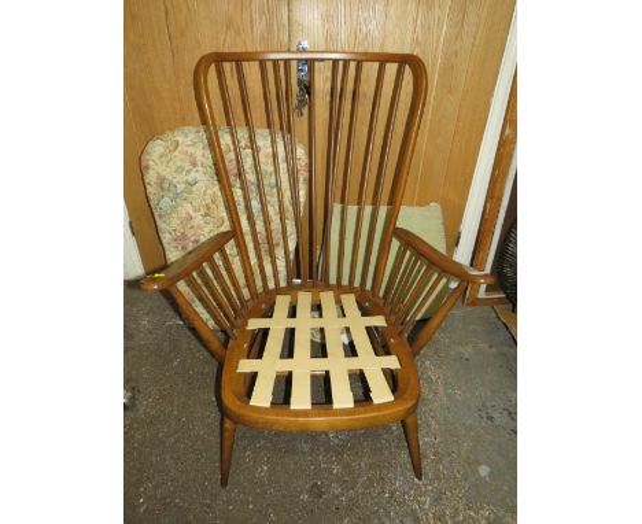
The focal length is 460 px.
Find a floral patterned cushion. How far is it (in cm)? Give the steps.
Location: (205, 199)
Opposite edges: (143, 172), (292, 216)
Size in pixels = sqrt((292 - 143)**2 + (216 - 172)**2) = 155 px
Actual size ~ 42.0 cm
Distance from the camera = focal length * actual size / size in pixels = 460 * 42.0 / 155 = 124.6 cm
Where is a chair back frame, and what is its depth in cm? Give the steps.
Location: (328, 168)
Opposite edges: (301, 52), (331, 283)
Size in pixels = sqrt((331 - 301)**2 + (283 - 52)**2) = 233 px
Actual size ~ 58.0 cm
Distance from the camera = focal length * actual size / size in pixels = 460 * 58.0 / 233 = 114.5 cm
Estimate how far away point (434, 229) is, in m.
1.383
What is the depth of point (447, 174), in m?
1.348
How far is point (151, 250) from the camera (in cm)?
148.6
